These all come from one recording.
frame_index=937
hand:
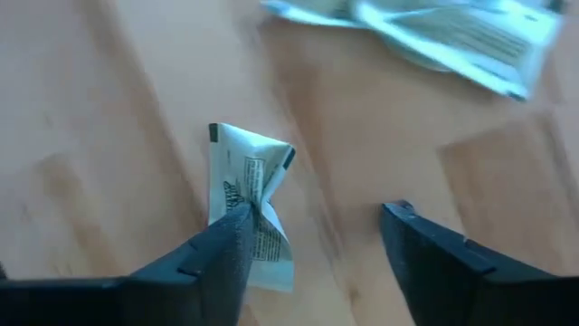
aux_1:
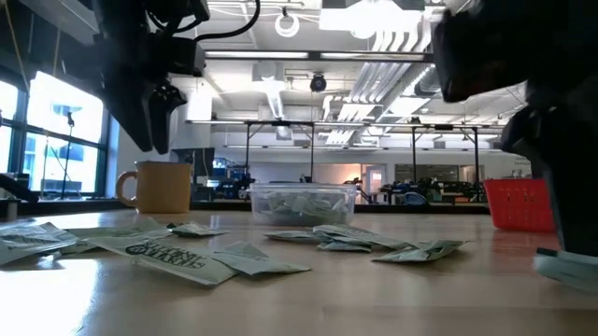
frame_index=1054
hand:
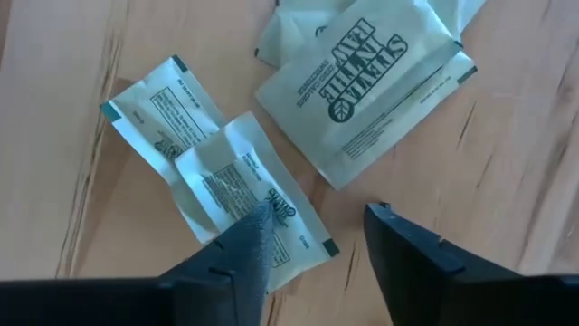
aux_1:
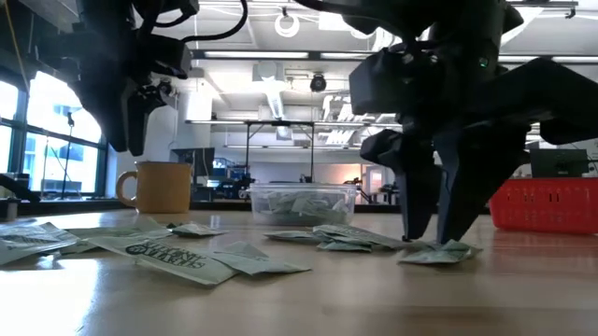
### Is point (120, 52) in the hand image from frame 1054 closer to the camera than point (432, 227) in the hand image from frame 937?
No.

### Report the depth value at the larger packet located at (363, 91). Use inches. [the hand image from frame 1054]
Approximately 3.9 inches.

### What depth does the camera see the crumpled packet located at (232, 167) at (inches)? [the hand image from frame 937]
Approximately 4.1 inches.

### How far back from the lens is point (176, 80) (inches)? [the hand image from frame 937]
Approximately 4.0 inches.

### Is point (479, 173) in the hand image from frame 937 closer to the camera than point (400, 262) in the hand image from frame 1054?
No.

